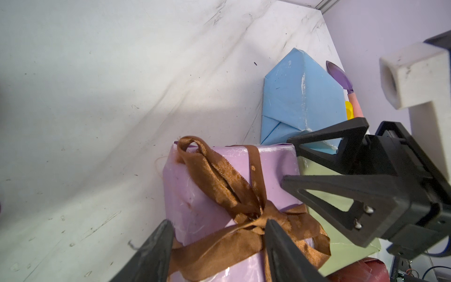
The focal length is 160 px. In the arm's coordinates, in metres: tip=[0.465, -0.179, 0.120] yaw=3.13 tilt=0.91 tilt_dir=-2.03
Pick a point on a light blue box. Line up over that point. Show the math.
Light blue box: pixel (300, 97)
Spot straight below the gripper: (209, 224)
Error right in the picture: about 0.137 m
Error up in the picture: about 0.137 m
Picture right, in the arm's axes = (cos(yaw), sin(yaw)) = (cos(3.13), sin(3.13)) = (-1.000, 0.012)
Picture up, in the arm's axes = (-sin(yaw), cos(yaw)) = (-0.012, -1.000)
Move = error right * picture right + error up * picture up = 0.137 * (-1.000, 0.012) + 0.137 * (-0.012, -1.000) = (-0.139, -0.135) m
New position = tip + move = (0.465, -0.179) + (-0.139, -0.135) = (0.326, -0.314) m
Length of the move = sqrt((-0.139)^2 + (-0.135)^2) = 0.194 m
Lined up before the move (within 0.02 m)? 0.194 >= 0.02, so no
